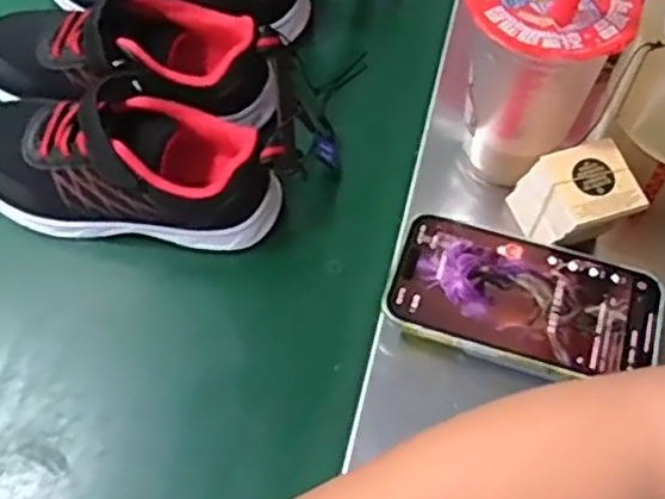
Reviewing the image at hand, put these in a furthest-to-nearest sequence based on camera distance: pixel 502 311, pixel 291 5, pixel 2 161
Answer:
pixel 291 5
pixel 2 161
pixel 502 311

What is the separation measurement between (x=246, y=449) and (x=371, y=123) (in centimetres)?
23.9

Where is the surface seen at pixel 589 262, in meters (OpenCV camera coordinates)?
(0.145, 0.007, 0.422)

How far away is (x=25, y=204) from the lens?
18.70 inches

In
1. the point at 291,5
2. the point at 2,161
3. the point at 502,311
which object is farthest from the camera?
the point at 291,5

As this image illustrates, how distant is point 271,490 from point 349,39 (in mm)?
328

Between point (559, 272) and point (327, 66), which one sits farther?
point (327, 66)

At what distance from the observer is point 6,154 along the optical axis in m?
0.470

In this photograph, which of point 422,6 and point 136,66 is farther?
point 422,6

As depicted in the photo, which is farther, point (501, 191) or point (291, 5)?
point (291, 5)

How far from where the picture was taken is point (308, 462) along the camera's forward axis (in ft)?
1.432

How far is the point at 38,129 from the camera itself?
47.3 cm

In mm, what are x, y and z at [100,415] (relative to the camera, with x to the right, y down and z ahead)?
(-130, 93, 444)

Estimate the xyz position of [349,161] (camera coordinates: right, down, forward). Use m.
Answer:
(0.012, -0.061, 0.528)

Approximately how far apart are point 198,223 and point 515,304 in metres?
0.192

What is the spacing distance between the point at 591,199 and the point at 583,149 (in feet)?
0.101

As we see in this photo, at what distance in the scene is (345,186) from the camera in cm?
51.4

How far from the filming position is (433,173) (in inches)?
20.80

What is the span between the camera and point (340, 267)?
0.477m

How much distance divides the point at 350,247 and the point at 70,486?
207 mm

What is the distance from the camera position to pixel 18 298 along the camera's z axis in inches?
18.72

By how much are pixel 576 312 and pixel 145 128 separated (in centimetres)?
27.2

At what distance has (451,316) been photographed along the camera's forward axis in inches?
16.21
